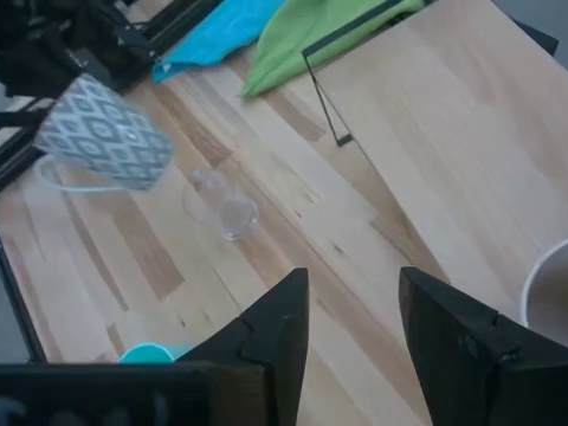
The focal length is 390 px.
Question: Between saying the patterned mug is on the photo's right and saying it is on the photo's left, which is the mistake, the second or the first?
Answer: the first

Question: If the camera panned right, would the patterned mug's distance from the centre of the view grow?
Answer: yes

